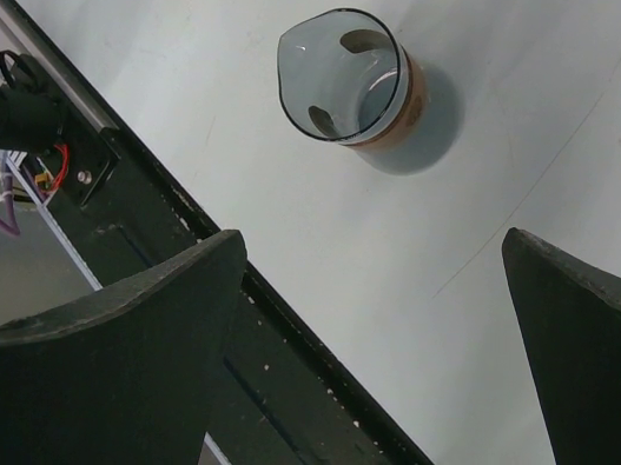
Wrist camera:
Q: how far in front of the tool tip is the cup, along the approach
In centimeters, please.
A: Roughly 17.3 cm
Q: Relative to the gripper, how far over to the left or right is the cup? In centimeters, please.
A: 1.6 cm to the left
